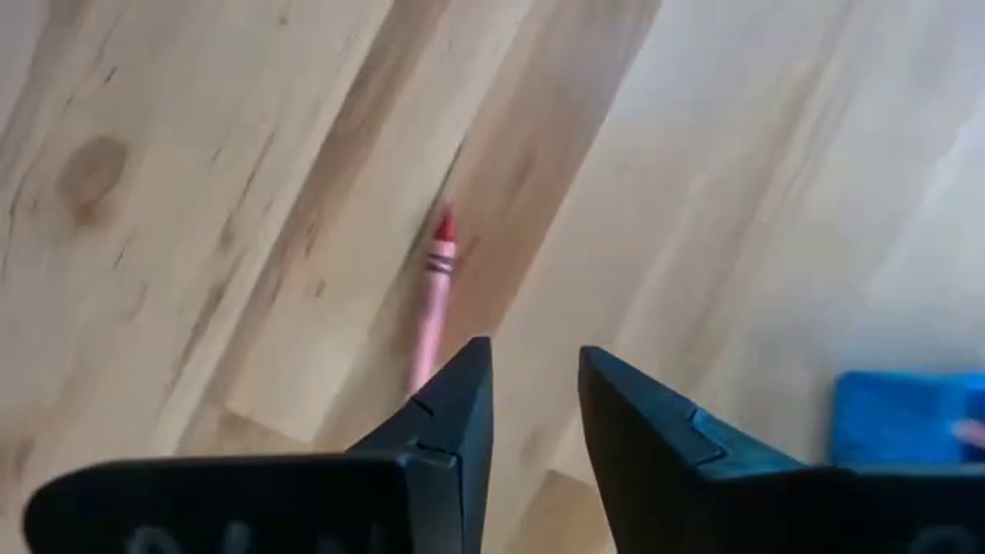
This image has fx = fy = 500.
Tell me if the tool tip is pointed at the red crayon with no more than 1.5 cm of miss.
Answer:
No
